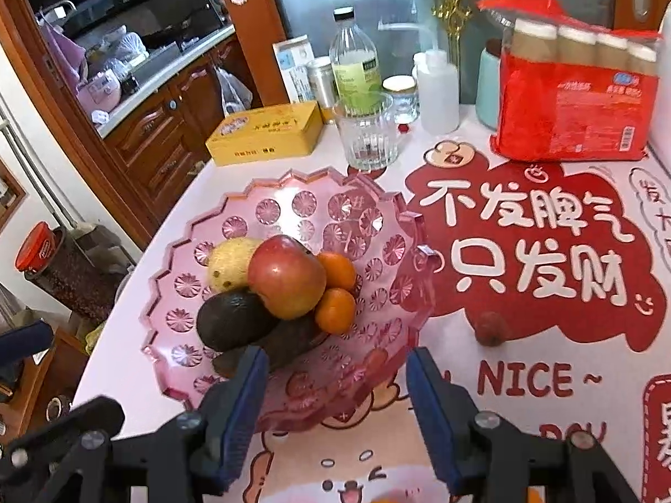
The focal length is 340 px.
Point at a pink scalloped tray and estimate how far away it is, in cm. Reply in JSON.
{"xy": [330, 211], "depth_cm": 36.4}
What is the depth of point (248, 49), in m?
0.529
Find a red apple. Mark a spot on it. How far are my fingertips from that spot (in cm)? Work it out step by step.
Where the fingertips would meet: at (339, 360), depth ≈ 12.9 cm
Red apple: at (287, 276), depth ≈ 25.9 cm
Forward = object depth - fingertip depth = 25.9 - 12.9 = 13.0 cm
Right of the fingertips ≈ -3.9 cm
Down from the fingertips ≈ -2.9 cm
Straight-line distance = sqrt(forward^2 + right^2 + down^2) = sqrt(13.0^2 + (-3.9)^2 + (-2.9)^2) = 13.9 cm
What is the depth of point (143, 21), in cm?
141.9
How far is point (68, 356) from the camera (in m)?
0.955
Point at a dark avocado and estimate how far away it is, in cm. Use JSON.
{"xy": [231, 318], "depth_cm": 28.1}
